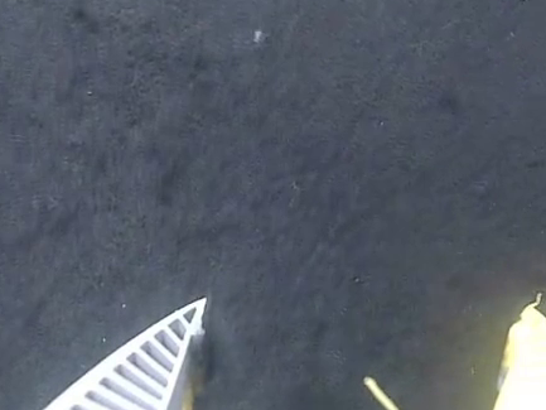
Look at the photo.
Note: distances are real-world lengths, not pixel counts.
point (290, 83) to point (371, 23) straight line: 2.7 inches.
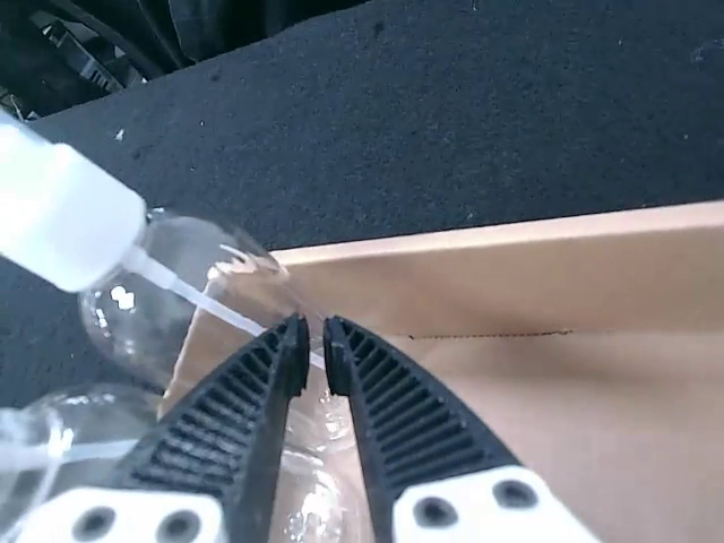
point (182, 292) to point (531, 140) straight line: 5.7 inches.
